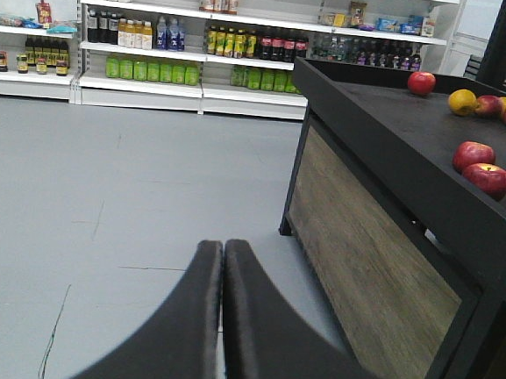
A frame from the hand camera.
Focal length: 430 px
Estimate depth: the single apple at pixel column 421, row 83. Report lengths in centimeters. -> Around 161.3 cm
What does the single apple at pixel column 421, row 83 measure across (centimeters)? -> Around 9.8 cm
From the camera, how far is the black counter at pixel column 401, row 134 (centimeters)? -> Around 93.7 cm
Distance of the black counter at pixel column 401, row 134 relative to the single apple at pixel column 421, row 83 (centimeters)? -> Around 79.6 cm
